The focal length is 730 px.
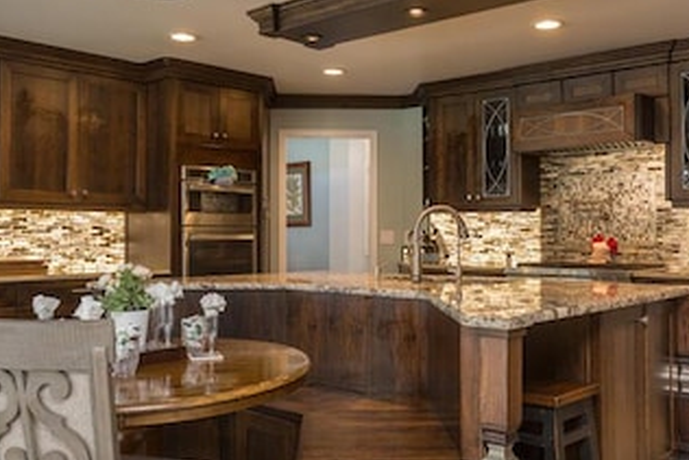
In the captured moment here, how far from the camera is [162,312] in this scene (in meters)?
2.82

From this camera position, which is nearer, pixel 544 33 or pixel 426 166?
pixel 544 33

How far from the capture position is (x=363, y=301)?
311 centimetres

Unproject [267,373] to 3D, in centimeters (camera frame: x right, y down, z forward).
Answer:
(-24, 44, 227)

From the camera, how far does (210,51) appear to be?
520 centimetres

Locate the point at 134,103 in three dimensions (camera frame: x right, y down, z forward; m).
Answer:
(-1.58, -0.95, 5.58)

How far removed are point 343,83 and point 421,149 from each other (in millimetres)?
945

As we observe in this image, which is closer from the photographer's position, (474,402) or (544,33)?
(474,402)

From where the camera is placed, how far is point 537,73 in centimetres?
557

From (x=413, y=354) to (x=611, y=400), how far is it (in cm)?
80

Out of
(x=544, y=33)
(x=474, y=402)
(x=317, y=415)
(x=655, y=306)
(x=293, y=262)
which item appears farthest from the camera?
(x=293, y=262)

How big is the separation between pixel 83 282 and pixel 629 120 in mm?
3781

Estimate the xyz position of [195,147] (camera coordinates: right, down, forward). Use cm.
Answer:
(-112, -63, 558)

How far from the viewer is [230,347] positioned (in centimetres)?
277

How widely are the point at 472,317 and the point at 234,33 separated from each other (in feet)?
10.4

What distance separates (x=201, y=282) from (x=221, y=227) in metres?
2.18

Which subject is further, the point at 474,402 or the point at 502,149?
the point at 502,149

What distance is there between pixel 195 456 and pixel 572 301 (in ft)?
5.85

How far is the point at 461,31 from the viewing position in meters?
4.65

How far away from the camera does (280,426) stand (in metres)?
2.91

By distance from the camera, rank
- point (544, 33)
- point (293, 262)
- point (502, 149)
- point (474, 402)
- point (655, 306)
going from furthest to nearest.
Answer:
point (293, 262), point (502, 149), point (544, 33), point (655, 306), point (474, 402)

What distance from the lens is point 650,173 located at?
542 centimetres

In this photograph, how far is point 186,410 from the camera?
193 cm
